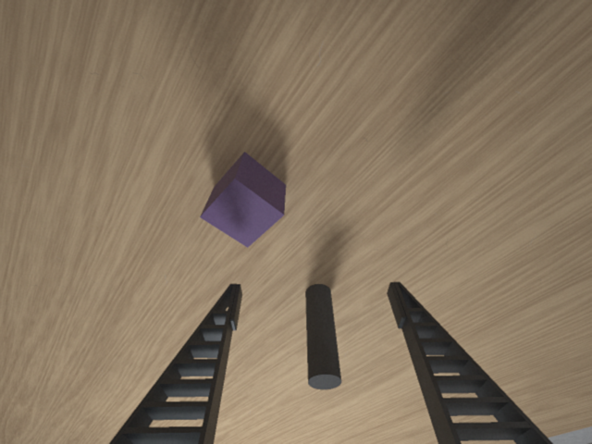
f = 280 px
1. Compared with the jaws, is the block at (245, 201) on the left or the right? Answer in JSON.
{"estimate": "left"}
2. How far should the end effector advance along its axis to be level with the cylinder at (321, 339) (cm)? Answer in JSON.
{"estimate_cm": 0.6}
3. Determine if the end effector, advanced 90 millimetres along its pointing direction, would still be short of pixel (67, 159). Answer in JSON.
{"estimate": false}
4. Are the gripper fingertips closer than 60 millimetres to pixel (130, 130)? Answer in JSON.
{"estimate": false}
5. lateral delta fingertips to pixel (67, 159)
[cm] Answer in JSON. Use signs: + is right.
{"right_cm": -13.2}
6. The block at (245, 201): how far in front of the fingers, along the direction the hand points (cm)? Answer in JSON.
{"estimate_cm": 2.3}
